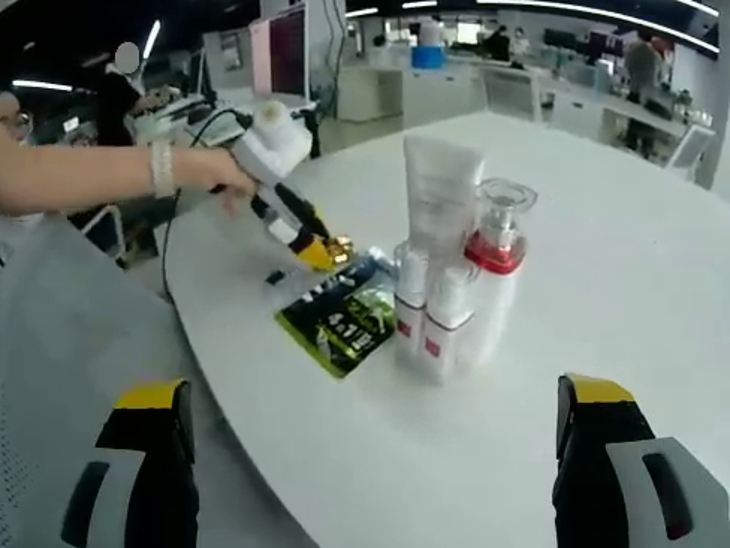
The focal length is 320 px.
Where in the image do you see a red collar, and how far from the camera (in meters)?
(495,267), 0.188 meters

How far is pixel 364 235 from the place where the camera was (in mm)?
447

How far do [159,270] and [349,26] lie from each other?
498.1cm

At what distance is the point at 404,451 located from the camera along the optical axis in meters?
0.218

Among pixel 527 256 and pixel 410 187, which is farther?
pixel 527 256

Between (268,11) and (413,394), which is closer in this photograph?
(413,394)

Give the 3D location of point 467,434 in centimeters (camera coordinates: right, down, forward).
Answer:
(8.0, 13.0, 22.1)

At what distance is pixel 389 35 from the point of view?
3851mm

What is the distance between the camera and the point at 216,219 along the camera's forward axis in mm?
526

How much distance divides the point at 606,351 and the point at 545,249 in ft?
0.589

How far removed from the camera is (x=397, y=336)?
0.870 ft

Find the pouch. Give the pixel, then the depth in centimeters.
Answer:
[341, 319], 32.7 centimeters

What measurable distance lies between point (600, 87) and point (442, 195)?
13.431ft

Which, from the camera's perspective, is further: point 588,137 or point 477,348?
point 588,137

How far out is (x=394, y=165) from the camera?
2.101ft

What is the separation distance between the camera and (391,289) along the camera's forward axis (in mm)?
354

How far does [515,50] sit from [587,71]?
49.82 inches

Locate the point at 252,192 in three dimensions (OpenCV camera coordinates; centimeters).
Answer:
(-12.0, -8.5, 31.5)

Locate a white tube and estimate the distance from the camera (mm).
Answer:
[443, 192], 202 mm

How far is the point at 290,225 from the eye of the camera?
0.336 m
